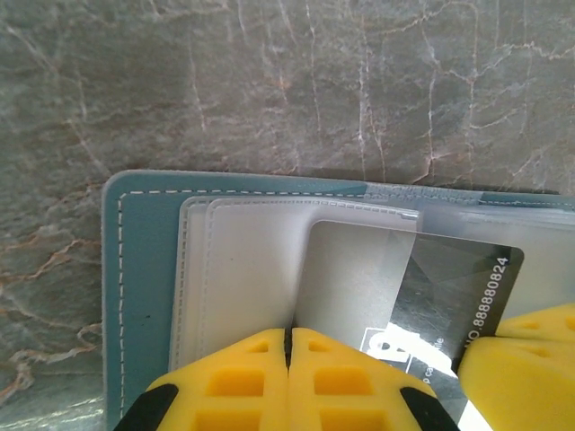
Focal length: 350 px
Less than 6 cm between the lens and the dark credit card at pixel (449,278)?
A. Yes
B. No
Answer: B.
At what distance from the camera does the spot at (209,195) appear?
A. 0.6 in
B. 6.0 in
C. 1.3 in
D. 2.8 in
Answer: D.
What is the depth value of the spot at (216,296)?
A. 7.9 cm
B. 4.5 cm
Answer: A.
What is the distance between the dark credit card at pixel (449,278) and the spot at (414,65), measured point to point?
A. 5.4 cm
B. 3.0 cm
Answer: A.
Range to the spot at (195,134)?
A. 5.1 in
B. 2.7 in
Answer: B.
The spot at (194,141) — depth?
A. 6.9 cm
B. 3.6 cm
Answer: A.
